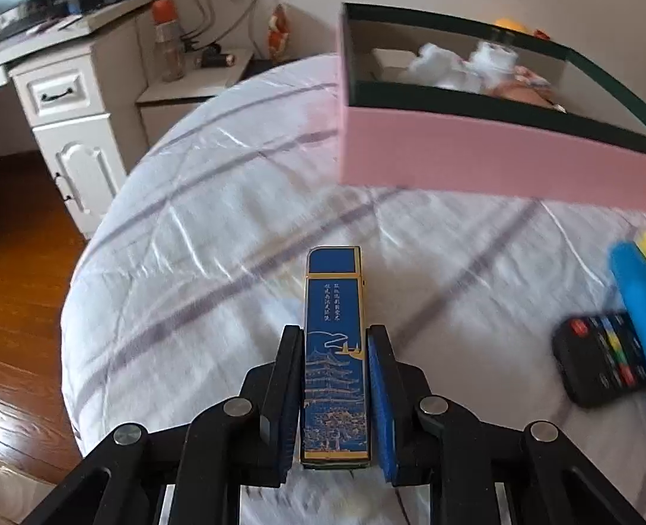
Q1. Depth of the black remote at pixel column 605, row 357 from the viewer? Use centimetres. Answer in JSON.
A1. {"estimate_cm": 11.3}

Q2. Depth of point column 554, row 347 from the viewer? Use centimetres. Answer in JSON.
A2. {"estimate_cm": 12.5}

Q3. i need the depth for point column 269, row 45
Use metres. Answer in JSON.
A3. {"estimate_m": 1.039}

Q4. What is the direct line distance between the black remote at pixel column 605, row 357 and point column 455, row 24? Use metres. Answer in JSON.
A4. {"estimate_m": 0.347}

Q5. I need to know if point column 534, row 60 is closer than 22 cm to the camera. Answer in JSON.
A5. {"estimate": false}

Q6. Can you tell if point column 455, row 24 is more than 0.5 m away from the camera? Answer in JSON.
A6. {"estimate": false}

